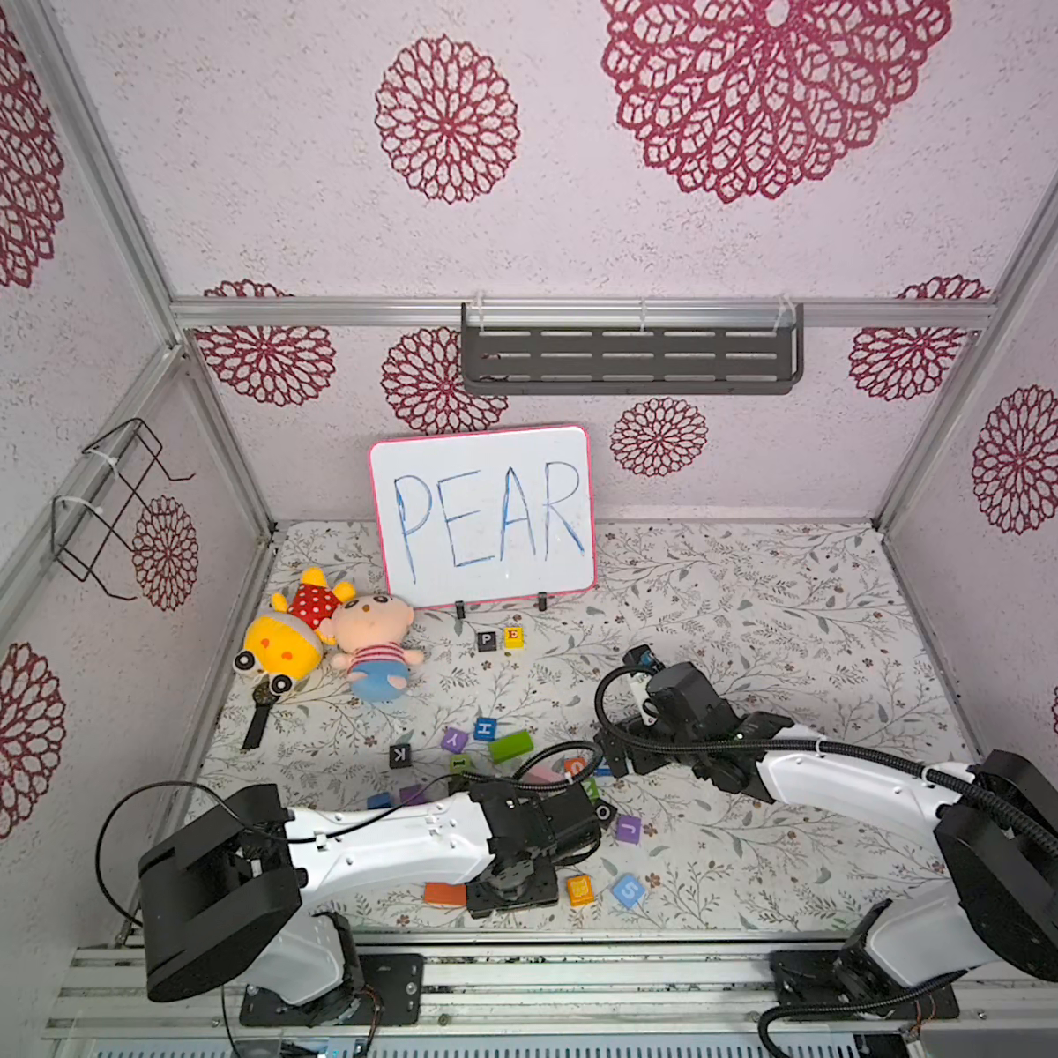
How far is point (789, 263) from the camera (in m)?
0.916
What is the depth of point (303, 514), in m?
1.260
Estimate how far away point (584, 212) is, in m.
0.858
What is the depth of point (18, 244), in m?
0.697
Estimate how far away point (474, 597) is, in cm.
109.5
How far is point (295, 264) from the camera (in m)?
0.906
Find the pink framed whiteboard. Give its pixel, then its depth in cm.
(487, 515), 106.2 cm
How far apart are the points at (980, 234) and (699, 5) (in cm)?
48.3
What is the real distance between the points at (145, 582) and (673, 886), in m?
0.829
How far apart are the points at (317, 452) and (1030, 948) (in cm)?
113.1
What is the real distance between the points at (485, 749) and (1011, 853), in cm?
65.0
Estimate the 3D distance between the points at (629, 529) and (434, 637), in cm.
41.9
